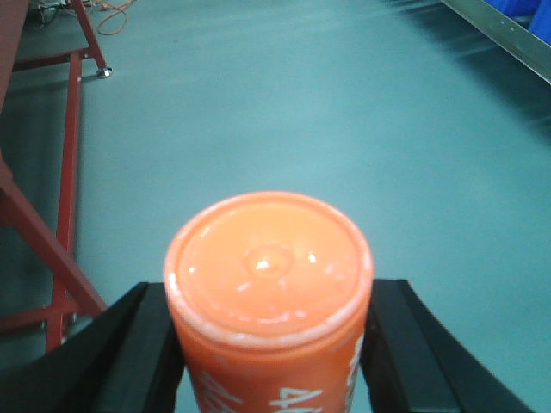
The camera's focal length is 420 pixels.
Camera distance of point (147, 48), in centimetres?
Around 216.5cm
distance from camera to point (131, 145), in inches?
Around 66.7in
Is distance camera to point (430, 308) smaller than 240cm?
Yes
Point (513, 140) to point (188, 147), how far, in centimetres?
Around 126.7cm
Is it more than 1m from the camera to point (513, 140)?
Yes
